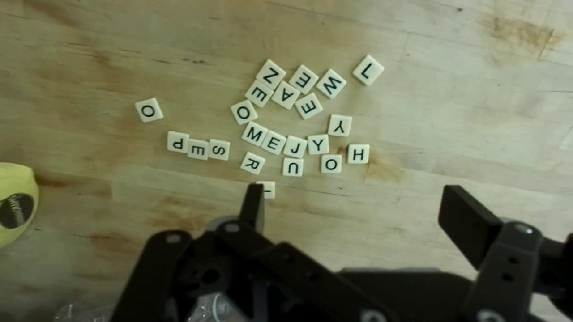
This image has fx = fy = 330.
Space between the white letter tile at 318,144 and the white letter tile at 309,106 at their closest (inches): 0.7
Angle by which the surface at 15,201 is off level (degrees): 67
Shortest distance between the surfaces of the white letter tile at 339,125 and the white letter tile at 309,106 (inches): 0.4
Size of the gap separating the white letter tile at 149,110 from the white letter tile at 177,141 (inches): 0.5
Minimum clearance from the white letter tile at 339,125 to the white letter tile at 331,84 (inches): 0.7
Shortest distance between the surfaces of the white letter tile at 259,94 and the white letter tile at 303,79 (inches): 0.6
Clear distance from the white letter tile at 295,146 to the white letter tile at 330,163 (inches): 0.7
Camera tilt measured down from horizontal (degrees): 63
